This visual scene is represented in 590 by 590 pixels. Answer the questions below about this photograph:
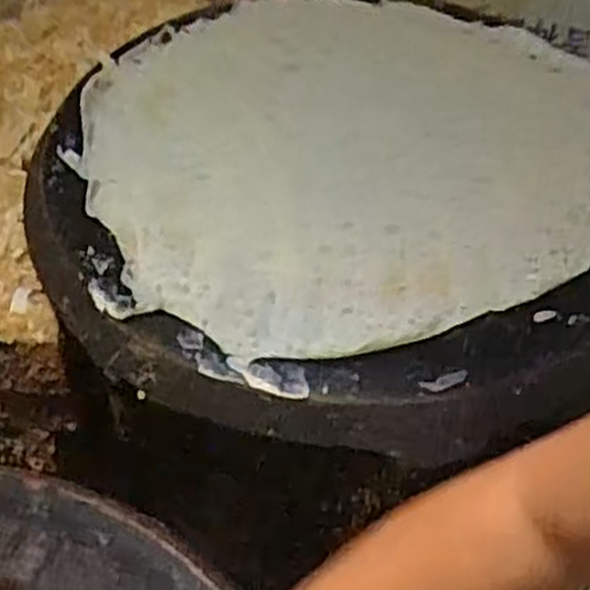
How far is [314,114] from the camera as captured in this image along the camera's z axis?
0.867 m

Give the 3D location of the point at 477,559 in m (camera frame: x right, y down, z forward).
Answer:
(0.080, 0.116, 0.358)

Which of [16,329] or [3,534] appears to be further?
[16,329]

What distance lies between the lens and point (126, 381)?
0.707m

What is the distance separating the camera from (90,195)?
2.625ft

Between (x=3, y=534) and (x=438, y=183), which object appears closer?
(x=3, y=534)

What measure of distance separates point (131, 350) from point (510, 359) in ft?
1.020

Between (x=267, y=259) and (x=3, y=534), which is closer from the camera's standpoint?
(x=3, y=534)

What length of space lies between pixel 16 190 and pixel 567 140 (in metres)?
0.561

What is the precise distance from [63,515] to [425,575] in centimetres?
31.7

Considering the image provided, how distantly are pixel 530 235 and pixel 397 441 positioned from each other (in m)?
0.240

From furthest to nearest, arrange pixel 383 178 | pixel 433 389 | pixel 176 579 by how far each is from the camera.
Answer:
pixel 383 178
pixel 433 389
pixel 176 579

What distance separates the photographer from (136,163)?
81.4cm

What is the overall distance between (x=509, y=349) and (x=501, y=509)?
35.2 centimetres

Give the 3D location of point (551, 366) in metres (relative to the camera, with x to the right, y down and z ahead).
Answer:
(0.212, 0.059, 0.695)

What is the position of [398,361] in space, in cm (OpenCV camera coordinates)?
(8.3, 5.4, 68.1)

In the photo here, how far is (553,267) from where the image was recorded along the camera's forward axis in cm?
74.9

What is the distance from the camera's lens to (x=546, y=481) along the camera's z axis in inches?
13.77

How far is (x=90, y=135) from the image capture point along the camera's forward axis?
84.9 centimetres

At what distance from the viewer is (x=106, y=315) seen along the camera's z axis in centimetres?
72.4

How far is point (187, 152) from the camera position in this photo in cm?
82.9

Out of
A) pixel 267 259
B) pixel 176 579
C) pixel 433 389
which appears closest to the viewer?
pixel 176 579

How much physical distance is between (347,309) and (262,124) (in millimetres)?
241
